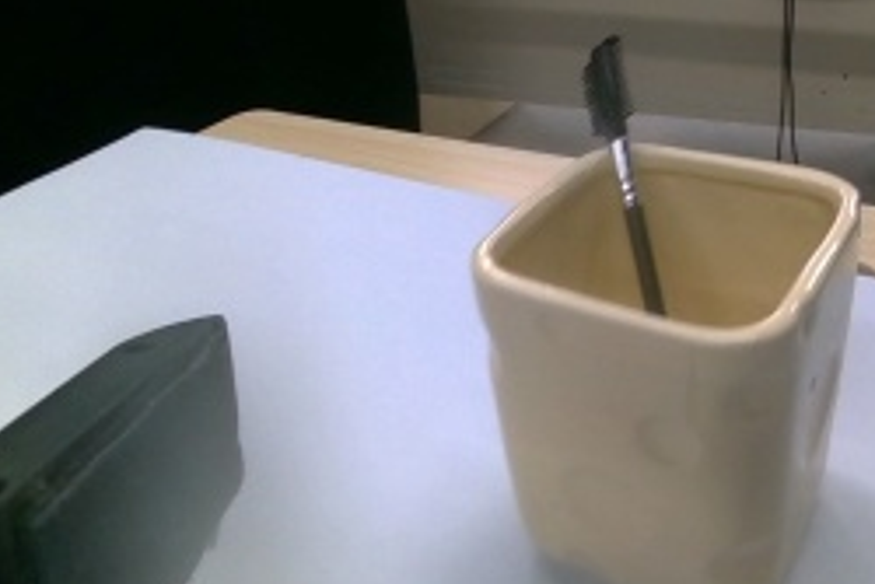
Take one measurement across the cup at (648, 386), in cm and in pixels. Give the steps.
Actual span ≈ 13.2 cm
Opposite edges: (550, 553), (780, 164)
Apparent span = √((780 − 550)² + (553 − 164)²) = 452 px
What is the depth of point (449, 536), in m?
0.253
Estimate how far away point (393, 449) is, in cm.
28.9
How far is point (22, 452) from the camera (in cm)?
6.2
